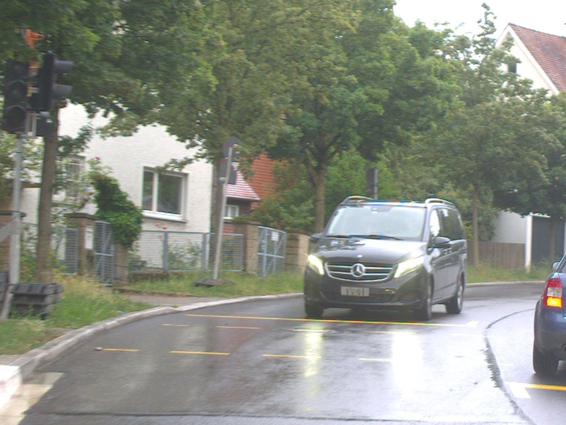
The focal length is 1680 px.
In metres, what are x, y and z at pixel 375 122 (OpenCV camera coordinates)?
(2.08, -1.99, 37.73)

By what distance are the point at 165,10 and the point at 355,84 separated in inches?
594

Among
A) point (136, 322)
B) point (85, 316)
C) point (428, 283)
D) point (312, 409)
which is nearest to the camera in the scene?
point (312, 409)

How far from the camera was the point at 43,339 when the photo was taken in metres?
16.0

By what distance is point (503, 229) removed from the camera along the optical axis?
61.4 m

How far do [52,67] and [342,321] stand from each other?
237 inches

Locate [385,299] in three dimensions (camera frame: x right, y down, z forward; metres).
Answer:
(1.52, 1.28, 24.86)

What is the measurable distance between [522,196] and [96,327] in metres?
37.3

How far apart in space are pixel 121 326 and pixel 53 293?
102cm

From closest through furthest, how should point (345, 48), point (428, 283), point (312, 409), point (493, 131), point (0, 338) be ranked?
1. point (312, 409)
2. point (0, 338)
3. point (428, 283)
4. point (345, 48)
5. point (493, 131)

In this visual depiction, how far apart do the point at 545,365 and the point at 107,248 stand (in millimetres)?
20856

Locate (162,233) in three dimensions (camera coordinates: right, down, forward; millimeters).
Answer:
(-3073, 532, 43015)

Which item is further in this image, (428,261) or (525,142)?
(525,142)

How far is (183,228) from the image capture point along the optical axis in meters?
43.7

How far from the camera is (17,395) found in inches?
495

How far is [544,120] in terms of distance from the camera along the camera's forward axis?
49.3 meters

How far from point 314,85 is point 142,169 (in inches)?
379

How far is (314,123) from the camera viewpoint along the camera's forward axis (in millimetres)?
36231

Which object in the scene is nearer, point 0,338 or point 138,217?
point 0,338

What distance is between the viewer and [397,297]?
24.8m

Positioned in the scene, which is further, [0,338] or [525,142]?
[525,142]

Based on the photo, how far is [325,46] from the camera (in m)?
33.2

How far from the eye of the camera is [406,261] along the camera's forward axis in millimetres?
24719
